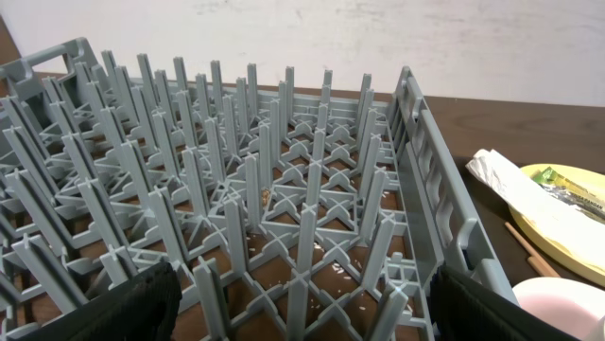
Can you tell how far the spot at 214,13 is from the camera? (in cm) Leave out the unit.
52.3
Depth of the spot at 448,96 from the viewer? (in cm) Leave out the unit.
60.7
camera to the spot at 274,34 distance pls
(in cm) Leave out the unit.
54.3
